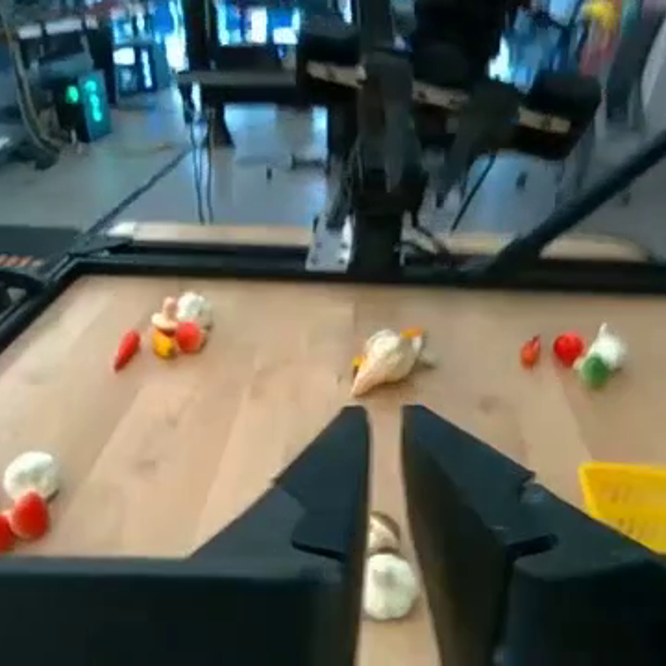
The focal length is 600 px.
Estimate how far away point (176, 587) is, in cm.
3.5
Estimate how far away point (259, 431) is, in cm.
48.7
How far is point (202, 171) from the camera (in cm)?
431.8
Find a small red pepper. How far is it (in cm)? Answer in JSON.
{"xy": [570, 345], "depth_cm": 56.8}
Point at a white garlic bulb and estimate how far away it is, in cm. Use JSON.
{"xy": [389, 576], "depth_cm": 33.7}
